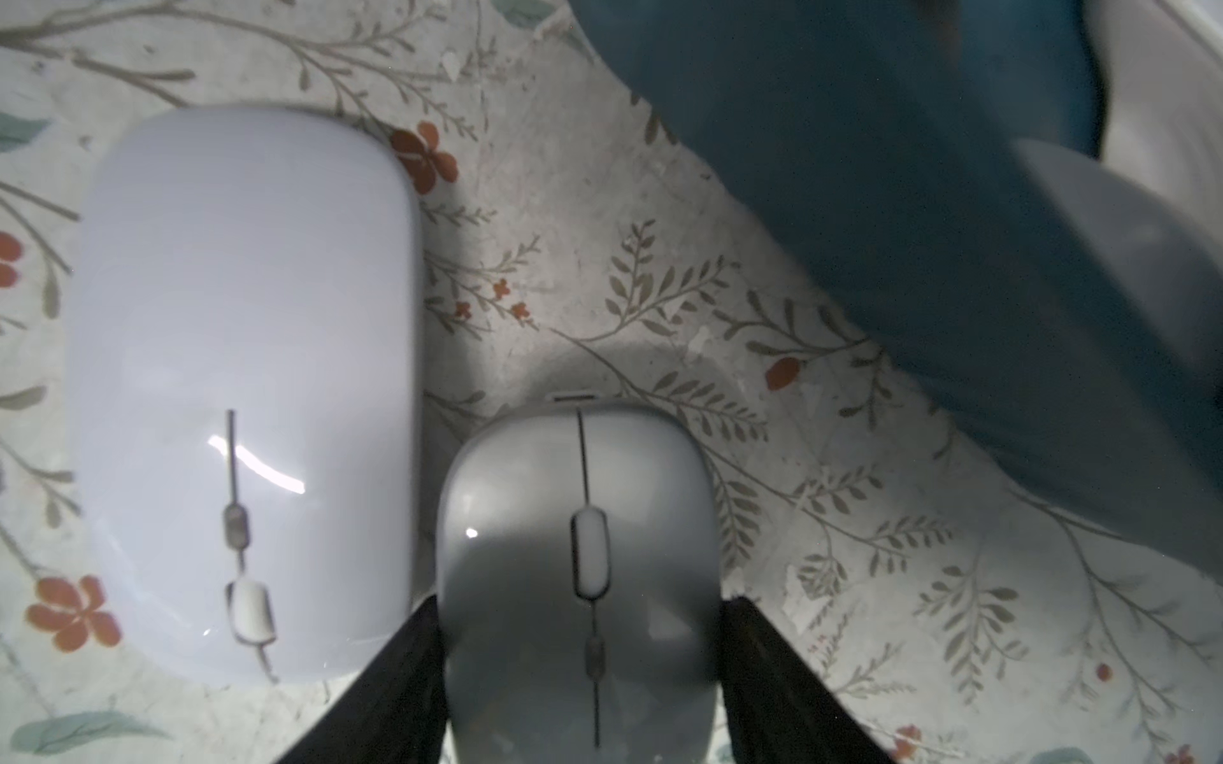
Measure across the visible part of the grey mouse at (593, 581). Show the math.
Real span ≈ 5.4 cm
Opposite edges: (438, 581), (718, 581)
Apparent span = 718 − 438 = 280 px
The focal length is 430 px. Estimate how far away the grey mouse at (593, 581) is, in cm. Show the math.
Distance = focal length × real span ÷ apparent span = 430 × 5.4 ÷ 280 = 8.3 cm
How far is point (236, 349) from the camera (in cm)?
7.8
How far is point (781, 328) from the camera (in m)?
0.112
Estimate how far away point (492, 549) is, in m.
0.079
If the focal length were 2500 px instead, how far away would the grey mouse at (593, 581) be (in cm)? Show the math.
Distance = focal length × real span ÷ apparent span = 2500 × 5.4 ÷ 280 = 48.2 cm
